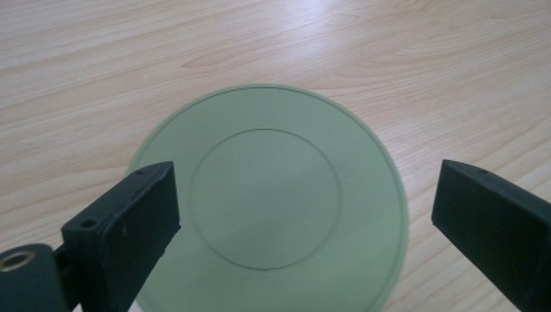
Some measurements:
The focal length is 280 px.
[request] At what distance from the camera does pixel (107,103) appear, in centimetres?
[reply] 18.9
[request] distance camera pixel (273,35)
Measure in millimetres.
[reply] 229
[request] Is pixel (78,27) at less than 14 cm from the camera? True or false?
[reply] false
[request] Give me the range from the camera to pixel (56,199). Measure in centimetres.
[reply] 15.7
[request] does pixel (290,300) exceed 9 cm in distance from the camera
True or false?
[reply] true
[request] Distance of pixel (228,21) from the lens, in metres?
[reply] 0.234
